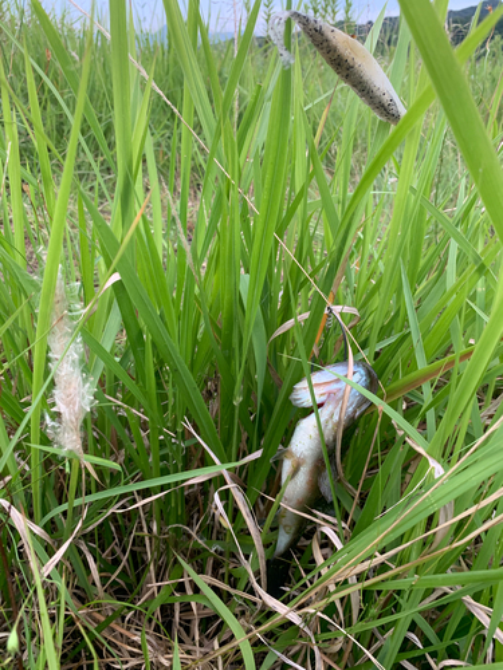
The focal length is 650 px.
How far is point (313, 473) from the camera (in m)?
0.49
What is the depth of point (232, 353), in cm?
51.6
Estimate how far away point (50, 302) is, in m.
0.40
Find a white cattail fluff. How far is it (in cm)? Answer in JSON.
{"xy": [67, 377], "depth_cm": 39.1}
